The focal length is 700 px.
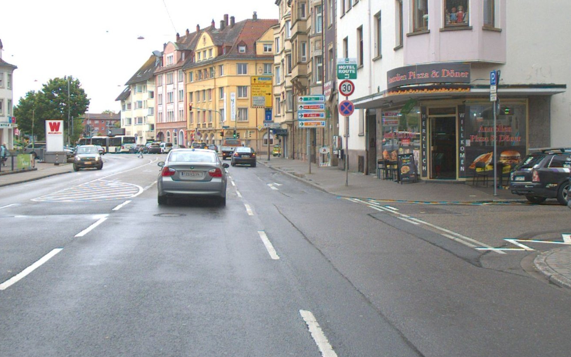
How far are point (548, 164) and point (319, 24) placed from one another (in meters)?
29.9

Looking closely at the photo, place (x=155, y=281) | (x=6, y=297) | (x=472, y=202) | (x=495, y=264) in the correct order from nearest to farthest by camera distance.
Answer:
(x=6, y=297) < (x=155, y=281) < (x=495, y=264) < (x=472, y=202)

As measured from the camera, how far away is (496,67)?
78.8 ft

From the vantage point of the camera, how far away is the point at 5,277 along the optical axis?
7954mm

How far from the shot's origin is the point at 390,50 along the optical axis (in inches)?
1162

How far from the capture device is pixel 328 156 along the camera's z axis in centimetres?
4612

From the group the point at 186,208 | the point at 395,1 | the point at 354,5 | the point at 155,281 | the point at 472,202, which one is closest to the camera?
the point at 155,281

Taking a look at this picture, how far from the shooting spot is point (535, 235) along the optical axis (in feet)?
41.3

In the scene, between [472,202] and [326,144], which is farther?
[326,144]

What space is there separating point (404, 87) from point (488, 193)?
21.7 feet

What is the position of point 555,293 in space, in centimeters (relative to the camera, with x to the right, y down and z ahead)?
(297, 120, 793)

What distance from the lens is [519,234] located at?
12.7m

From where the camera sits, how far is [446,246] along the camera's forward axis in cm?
1100

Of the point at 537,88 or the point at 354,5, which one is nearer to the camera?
the point at 537,88

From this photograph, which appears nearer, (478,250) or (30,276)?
(30,276)

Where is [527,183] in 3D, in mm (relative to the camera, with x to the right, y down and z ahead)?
(6771, 127, 19929)

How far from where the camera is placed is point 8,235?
11606 millimetres

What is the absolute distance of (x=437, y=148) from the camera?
29678 mm

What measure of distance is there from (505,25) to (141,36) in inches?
1078

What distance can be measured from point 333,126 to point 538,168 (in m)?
24.8

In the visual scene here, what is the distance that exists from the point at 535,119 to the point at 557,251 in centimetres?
1469

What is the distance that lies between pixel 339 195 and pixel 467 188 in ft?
14.4

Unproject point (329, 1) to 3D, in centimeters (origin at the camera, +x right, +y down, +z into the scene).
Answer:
(282, -1089, 4473)
